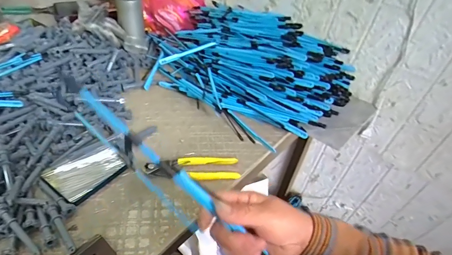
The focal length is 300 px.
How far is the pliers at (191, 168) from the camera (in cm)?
52.1
